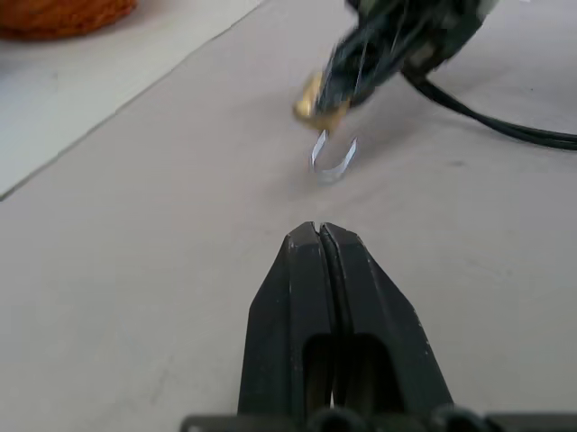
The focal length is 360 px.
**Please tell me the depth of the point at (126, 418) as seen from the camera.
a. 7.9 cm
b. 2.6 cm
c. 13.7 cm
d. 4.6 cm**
c

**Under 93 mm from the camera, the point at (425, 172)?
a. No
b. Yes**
a

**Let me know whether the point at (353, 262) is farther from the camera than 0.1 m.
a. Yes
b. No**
b

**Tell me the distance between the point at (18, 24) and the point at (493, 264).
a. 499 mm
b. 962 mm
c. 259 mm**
a

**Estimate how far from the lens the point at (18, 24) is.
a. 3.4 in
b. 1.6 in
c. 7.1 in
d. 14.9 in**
d

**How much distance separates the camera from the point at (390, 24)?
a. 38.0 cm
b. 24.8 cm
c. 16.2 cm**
c

